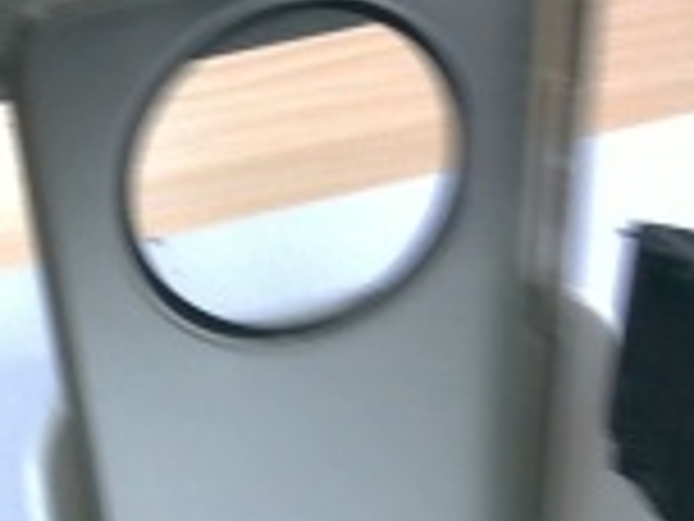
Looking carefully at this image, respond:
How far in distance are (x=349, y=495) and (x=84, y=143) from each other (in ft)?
0.228

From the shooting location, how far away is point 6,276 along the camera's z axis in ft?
0.909

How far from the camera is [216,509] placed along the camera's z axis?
0.486ft

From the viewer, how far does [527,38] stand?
0.141 m

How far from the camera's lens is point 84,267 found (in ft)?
0.416

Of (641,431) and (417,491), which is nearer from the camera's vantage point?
(641,431)

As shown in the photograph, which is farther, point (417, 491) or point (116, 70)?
point (417, 491)

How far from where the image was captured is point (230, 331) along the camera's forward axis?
141 millimetres

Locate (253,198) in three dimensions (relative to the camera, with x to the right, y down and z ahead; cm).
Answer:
(-3.2, -2.1, 33.0)

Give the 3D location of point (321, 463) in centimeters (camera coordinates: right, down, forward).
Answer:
(-0.4, 3.0, 15.3)

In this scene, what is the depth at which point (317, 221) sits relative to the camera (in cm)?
30.1

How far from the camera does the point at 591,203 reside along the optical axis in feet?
1.037

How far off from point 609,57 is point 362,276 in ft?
0.536

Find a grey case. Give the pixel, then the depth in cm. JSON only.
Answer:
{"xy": [303, 413], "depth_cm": 14.8}

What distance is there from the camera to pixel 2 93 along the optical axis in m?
1.273

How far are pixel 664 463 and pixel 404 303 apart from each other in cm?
5.4

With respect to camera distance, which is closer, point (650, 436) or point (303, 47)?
point (650, 436)
